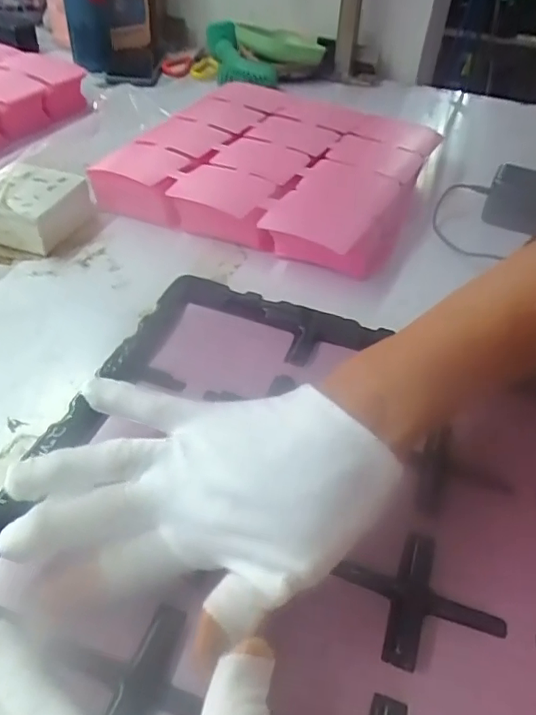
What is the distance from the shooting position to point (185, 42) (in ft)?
3.331

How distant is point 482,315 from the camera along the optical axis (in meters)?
0.285

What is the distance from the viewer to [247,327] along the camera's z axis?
15.50 inches

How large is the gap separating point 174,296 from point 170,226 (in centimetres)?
17.6

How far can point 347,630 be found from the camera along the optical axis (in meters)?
0.254

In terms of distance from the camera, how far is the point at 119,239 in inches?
21.03

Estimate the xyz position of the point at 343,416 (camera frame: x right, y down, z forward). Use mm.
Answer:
(34, 27, 246)

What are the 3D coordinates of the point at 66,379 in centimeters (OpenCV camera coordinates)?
(-15.0, 1.6, 40.4)

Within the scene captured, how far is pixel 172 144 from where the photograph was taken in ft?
1.950

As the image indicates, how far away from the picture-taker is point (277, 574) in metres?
0.229

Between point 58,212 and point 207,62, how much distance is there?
1.819ft

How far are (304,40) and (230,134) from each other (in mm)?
473

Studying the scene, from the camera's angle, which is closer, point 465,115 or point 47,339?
point 47,339

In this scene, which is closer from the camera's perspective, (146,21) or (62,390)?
(62,390)

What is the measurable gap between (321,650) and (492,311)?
0.615 ft

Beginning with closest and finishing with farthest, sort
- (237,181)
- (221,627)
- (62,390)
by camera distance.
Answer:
(221,627)
(62,390)
(237,181)

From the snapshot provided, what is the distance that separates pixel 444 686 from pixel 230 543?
0.375ft

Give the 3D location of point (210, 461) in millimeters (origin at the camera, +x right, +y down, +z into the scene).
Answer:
(-27, 49, 254)

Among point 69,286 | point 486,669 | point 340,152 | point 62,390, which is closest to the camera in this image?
point 486,669

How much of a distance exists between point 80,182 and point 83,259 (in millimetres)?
80

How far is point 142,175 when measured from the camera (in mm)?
541

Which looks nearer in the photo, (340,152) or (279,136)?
(340,152)

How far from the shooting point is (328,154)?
60.9 centimetres
